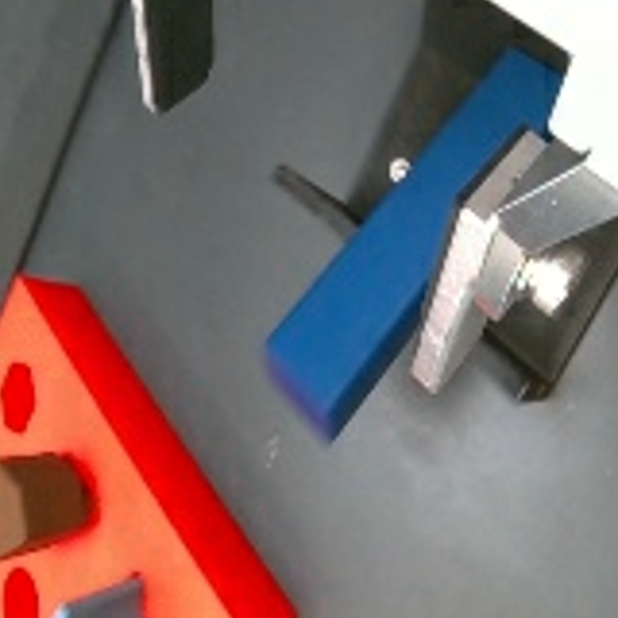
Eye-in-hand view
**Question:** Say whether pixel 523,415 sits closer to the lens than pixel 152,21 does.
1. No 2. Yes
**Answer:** 1

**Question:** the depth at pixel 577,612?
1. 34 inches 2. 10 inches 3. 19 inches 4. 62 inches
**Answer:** 2

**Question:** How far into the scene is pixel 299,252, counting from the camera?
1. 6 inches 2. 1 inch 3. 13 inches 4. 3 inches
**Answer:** 3

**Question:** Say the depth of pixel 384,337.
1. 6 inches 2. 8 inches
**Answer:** 2

